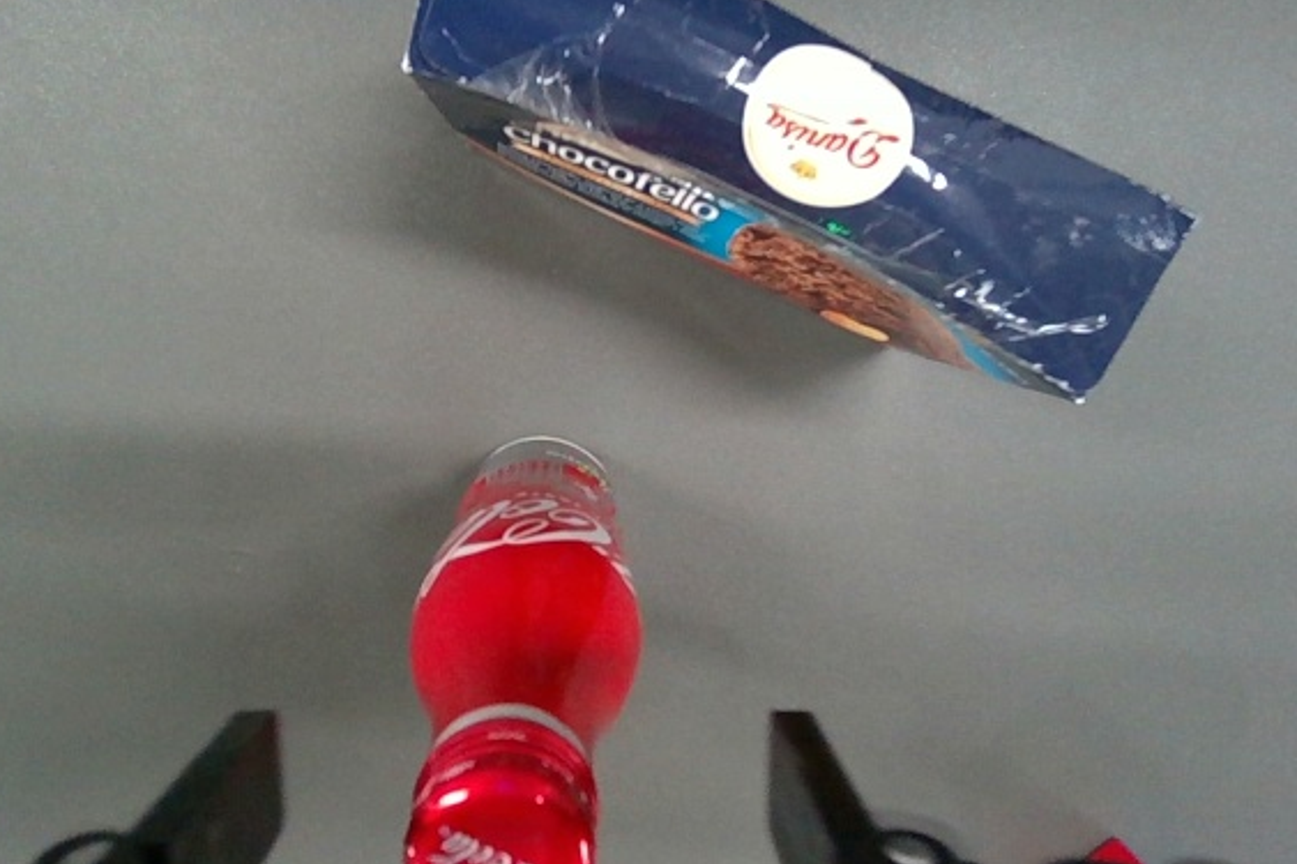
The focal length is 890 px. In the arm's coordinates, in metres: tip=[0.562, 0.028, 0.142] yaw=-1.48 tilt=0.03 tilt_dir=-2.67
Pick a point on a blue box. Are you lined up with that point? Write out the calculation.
Blue box: pixel (593, 56)
Spot straight below the gripper: (515, 732)
Gap right in the picture ~ 0.017 m
Gap up in the picture ~ 0.118 m
Picture right, in the arm's axes = (cos(yaw), sin(yaw)) = (cos(-1.48), sin(-1.48)) = (0.091, -0.996)
Picture up, in the arm's axes = (-sin(yaw), cos(yaw)) = (0.996, 0.091)
Move = gap right * picture right + gap up * picture up = 0.017 * (0.091, -0.996) + 0.118 * (0.996, 0.091) = (0.119, -0.006) m
New position = tip + move = (0.562, 0.028) + (0.119, -0.006) = (0.681, 0.022) m
Length of the move = sqrt(0.119**2 + (-0.006)**2) = 0.119 m
Lined up (within 0.02 m)? 0.119 >= 0.02, so no
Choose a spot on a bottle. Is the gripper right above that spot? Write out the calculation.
Bottle: pixel (526, 623)
Spot straight below the gripper: (515, 732)
Gap right in the picture ~ 0.001 m
Gap up in the picture ~ 0.012 m
Picture right, in the arm's axes = (cos(yaw), sin(yaw)) = (cos(-1.48), sin(-1.48)) = (0.091, -0.996)
Picture up, in the arm's axes = (-sin(yaw), cos(yaw)) = (0.996, 0.091)
Move = gap right * picture right + gap up * picture up = 0.001 * (0.091, -0.996) + 0.012 * (0.996, 0.091) = (0.012, 0.000) m
New position = tip + move = (0.562, 0.028) + (0.012, 0.000) = (0.574, 0.028) m
Length of the move = sqrt(0.012**2 + 0.000**2) = 0.012 m
Lined up (within 0.02 m)? 0.012 < 0.02, so yes
